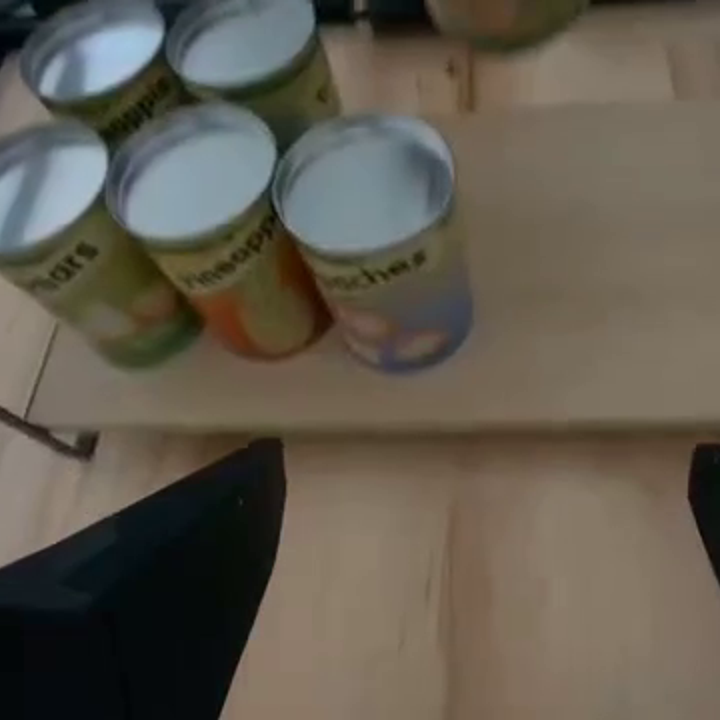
Reading the scene right to left like a line of text, which comes first, the newly set can near column 189, row 201 or the silver lid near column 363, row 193? Return JSON. -> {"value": "the silver lid"}
Hit the newly set can near column 189, row 201 from its left side, as seen in the image: would it move toward the picture's middle? Return JSON. -> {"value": "yes"}
Starting at the silver lid in the picture, which direction, right or left, leads horizontally to the white-topped can near column 247, row 57? Return JSON. -> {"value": "left"}
To drag the white-topped can near column 247, row 57 toward the middle of the image, which side of it do you hold, left or right? Return JSON. -> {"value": "right"}
